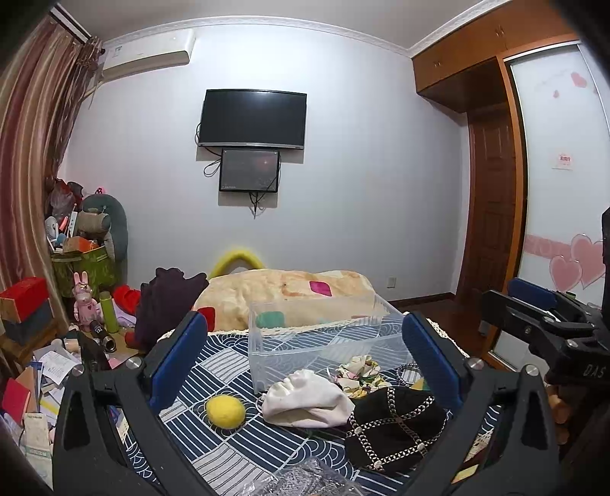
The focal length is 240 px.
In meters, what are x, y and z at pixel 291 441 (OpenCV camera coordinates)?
(-0.017, 0.224, 0.201)

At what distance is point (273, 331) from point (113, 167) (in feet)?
5.840

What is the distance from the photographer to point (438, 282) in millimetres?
2140

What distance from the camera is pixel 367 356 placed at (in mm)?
293

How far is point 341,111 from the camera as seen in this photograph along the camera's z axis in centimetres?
157.9

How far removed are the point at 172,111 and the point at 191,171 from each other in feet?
1.688

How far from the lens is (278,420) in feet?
0.717

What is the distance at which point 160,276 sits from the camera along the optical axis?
807 millimetres

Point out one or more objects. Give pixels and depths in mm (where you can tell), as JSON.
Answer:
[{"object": "white pouch", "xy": [305, 398], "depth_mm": 221}, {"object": "black chain-trimmed pouch", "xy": [393, 427]}, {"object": "yellow felt ball", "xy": [225, 410], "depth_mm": 209}, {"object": "dark garment", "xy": [167, 301], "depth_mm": 701}, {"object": "clear plastic bin", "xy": [323, 335]}, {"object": "blue patterned cloth", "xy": [213, 366], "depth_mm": 326}]

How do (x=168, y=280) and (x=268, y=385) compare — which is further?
(x=168, y=280)

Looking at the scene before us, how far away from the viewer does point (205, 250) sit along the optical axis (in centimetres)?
156.2

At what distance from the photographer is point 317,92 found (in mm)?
1507

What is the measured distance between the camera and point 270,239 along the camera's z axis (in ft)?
5.432

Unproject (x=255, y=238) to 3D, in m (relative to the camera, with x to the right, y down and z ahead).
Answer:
(-0.352, -0.062, 1.630)

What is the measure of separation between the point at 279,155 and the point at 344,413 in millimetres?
1522

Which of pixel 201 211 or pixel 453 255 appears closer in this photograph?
pixel 201 211

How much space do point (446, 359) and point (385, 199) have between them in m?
1.883

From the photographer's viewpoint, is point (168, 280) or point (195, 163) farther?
point (195, 163)
